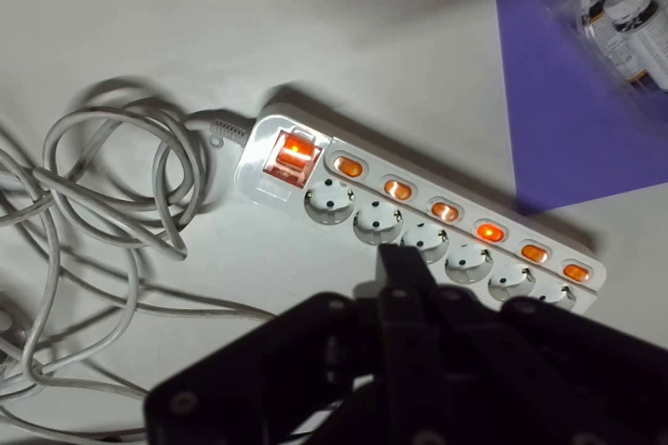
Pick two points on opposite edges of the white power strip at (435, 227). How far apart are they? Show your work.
Real size ≈ 31.1 cm
Edges: (247, 142), (594, 299)
Size in pixels = √((594 - 247)² + (299 - 142)²) = 381 px
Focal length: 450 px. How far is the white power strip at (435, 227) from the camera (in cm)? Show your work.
Distance = focal length × real size / size in pixels = 450 × 31.1 / 381 = 36.7 cm
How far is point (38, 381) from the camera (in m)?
0.43
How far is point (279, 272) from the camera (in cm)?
42.6
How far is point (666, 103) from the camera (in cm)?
31.5
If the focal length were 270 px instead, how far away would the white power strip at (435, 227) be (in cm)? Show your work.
Distance = focal length × real size / size in pixels = 270 × 31.1 / 381 = 22.0 cm
